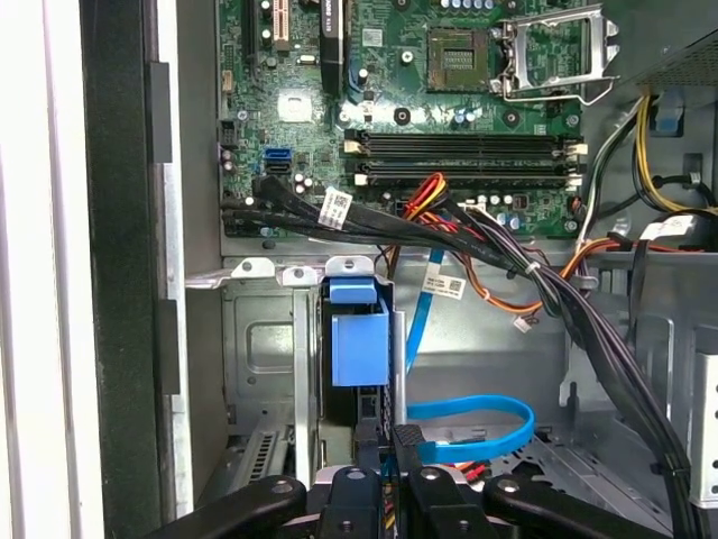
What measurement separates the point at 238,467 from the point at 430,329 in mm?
157

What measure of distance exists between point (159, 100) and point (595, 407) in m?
0.285

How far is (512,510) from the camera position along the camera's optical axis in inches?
3.99

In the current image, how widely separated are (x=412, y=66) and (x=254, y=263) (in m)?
0.207

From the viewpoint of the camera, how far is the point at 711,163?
322 millimetres

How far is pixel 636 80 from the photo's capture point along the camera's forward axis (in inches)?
10.56

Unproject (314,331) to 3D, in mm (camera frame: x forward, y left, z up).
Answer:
(165, 15, -21)

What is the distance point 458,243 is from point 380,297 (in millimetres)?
86

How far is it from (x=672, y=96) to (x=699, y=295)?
0.163m

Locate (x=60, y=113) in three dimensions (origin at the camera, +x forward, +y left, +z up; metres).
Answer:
(0.299, 0.201, 0.109)

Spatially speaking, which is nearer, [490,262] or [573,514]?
[573,514]

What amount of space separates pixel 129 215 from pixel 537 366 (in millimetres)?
295

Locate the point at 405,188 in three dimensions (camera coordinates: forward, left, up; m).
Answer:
(0.291, -0.032, 0.056)

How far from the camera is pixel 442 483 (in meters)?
0.110

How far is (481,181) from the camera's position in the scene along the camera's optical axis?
0.284 m

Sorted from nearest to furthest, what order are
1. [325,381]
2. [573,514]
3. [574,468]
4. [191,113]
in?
[573,514], [325,381], [191,113], [574,468]

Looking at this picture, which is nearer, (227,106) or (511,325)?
(227,106)

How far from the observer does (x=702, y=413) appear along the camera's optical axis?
17.0cm

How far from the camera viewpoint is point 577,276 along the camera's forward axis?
286 mm

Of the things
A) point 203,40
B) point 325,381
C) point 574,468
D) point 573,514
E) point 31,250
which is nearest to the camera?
point 573,514

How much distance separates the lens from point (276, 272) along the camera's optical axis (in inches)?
6.21

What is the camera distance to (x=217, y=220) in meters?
0.286

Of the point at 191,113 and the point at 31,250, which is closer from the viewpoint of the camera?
the point at 191,113
